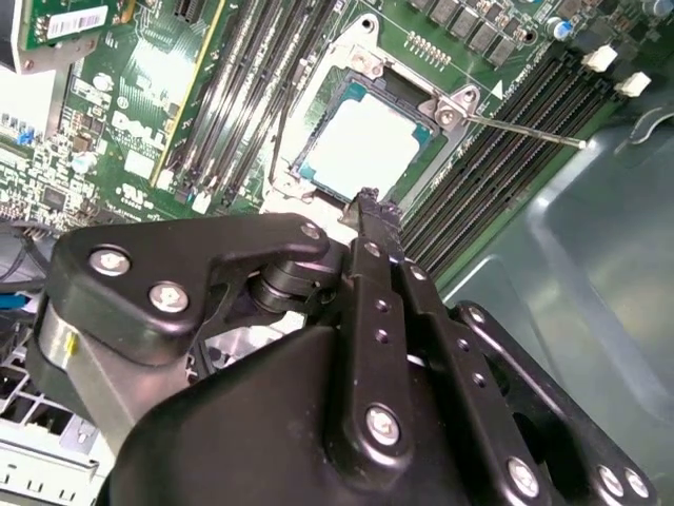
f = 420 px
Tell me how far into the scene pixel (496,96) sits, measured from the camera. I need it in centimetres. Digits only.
19.1
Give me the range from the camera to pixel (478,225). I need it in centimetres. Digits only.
22.8
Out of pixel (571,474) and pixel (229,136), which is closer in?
pixel (571,474)
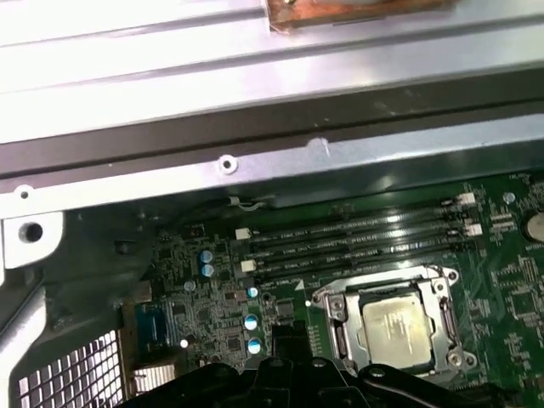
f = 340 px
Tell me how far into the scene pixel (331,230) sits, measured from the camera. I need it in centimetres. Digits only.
22.9
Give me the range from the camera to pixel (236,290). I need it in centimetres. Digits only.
22.4
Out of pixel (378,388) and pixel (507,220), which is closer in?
pixel (378,388)
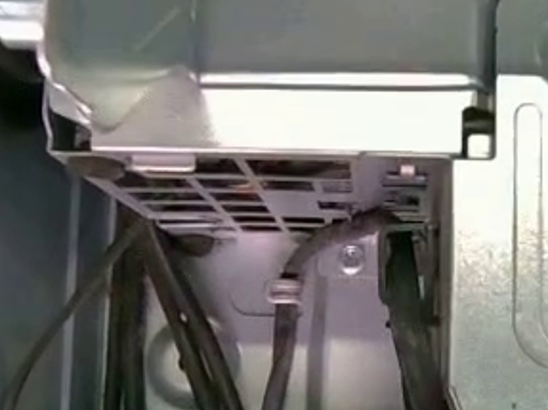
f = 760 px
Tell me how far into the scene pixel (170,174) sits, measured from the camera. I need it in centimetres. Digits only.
15.9
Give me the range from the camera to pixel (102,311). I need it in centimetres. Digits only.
23.3
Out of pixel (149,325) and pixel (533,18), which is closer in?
pixel (533,18)
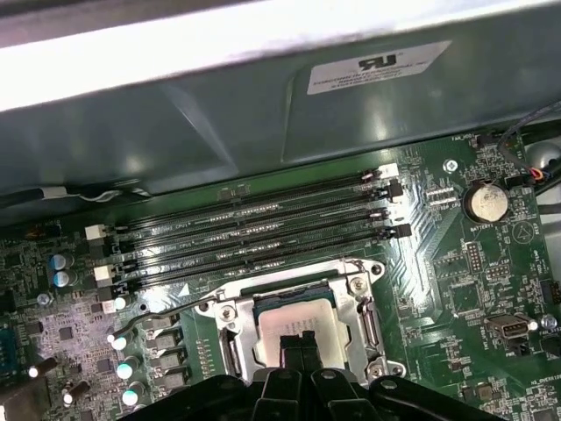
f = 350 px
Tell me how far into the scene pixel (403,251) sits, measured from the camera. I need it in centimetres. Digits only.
18.8
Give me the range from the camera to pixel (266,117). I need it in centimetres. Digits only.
9.6
